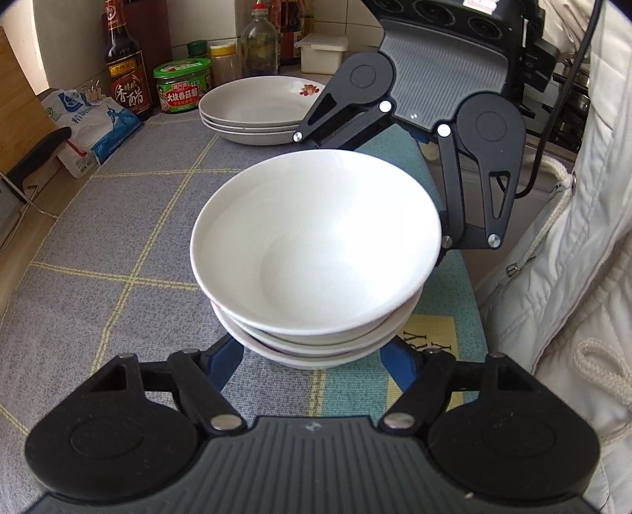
The direct distance between the surface at [290, 136] and the grey checked counter mat located at [119, 237] works out to 20.8 centimetres.
Comparing the grey checked counter mat located at [119, 237] and the surface at [226, 33], the smaller distance from the camera belongs to the grey checked counter mat located at [119, 237].
The surface at [113, 179] is at a depth of 29.4 centimetres.
Relative to the camera, the surface at [398, 222] sits at a depth of 14.1 centimetres.
The estimated depth of the surface at [459, 278] from the camera is 22.1 centimetres.
The distance from the camera to the surface at [290, 136] is 30.3 centimetres.
Depth-wise, of the surface at [185, 381] and the surface at [194, 75], the nearer is the surface at [185, 381].
Between the surface at [398, 222] and the surface at [113, 179], the distance is 33.9 centimetres.
